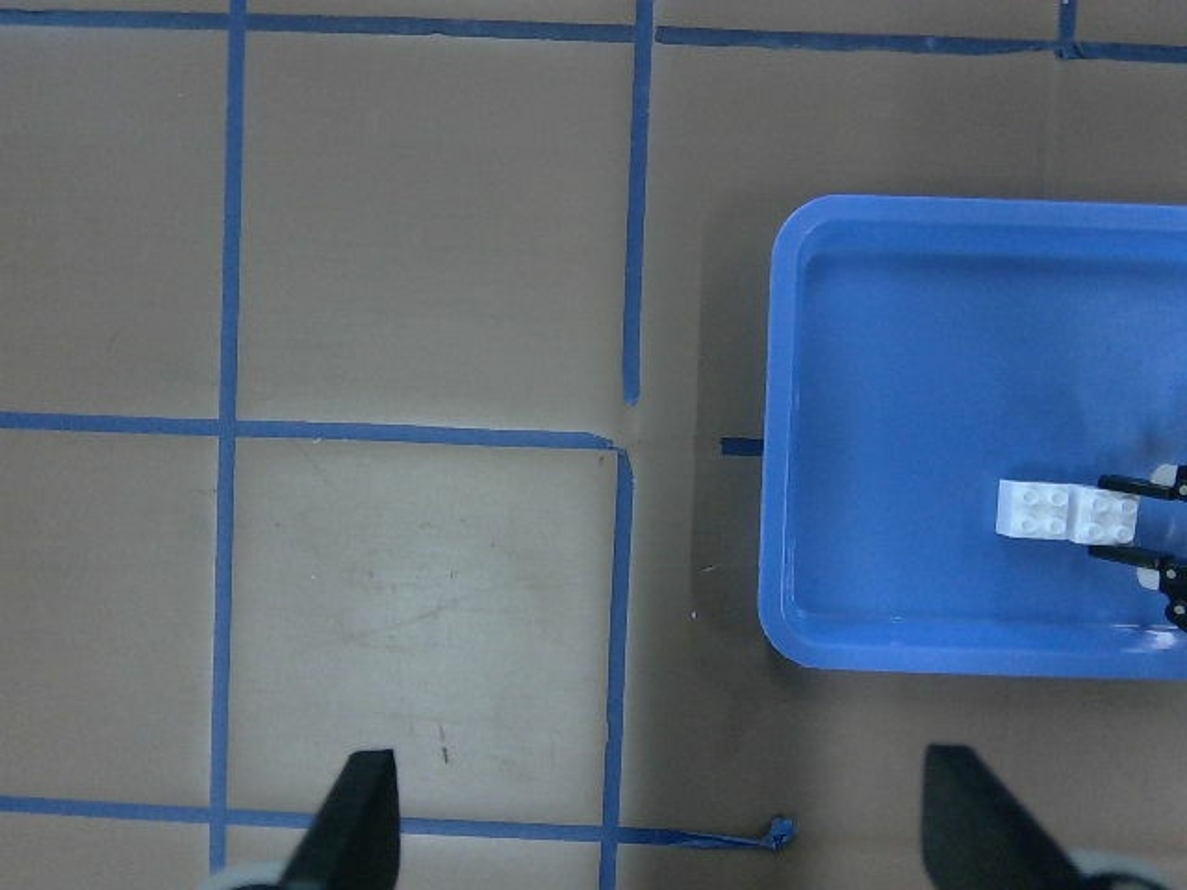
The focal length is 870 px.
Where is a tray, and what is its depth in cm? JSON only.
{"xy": [891, 371], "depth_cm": 50.4}
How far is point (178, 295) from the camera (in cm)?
50.4
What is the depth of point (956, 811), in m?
0.12
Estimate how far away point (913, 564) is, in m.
0.51
